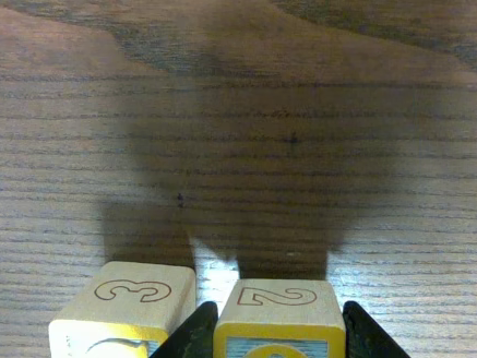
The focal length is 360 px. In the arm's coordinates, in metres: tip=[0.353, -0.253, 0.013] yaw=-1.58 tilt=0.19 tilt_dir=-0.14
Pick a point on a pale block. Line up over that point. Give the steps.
Pale block: pixel (126, 320)
Going straight down, the gripper lands at: (272, 322)
Error right in the image ≈ -0.035 m
Error up in the image ≈ 0.005 m
Image right, in the arm's axes = (cos(yaw), sin(yaw)) = (cos(-1.58), sin(-1.58)) = (-0.009, -1.000)
Image up, in the arm's axes = (-sin(yaw), cos(yaw)) = (1.000, -0.009)
Move = error right × image right + error up × image up = -0.035 × (-0.009, -1.000) + 0.005 × (1.000, -0.009) = (0.005, 0.035) m
Goal = tip + move = (0.353, -0.253) + (0.005, 0.035) = (0.358, -0.218) m
Length of the move = √(0.005² + 0.035²) = 0.035 m
Lined up already (within 0.02 m)? 0.035 ≥ 0.02, so no
